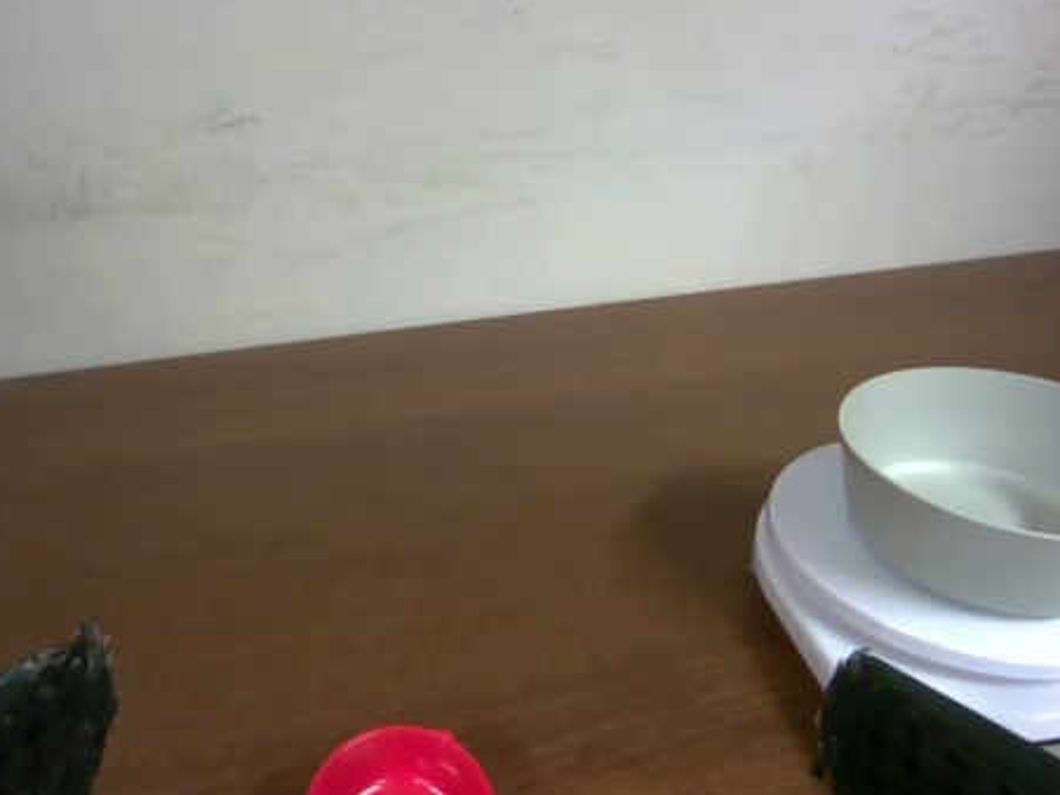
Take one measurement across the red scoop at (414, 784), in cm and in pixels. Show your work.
Physical size ≈ 5.5 cm
Opposite edges: (313, 784), (487, 784)
Size in pixels = 487 - 313 = 174 px
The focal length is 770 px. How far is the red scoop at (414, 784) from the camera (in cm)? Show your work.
Depth = focal length · physical size / size in pixels = 770 · 5.5 / 174 = 24.3 cm
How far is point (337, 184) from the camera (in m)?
0.566
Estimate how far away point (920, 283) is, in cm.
65.2
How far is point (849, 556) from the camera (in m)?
0.304
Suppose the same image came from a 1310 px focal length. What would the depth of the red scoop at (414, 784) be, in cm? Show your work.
Depth = focal length · physical size / size in pixels = 1310 · 5.5 / 174 = 41.4 cm
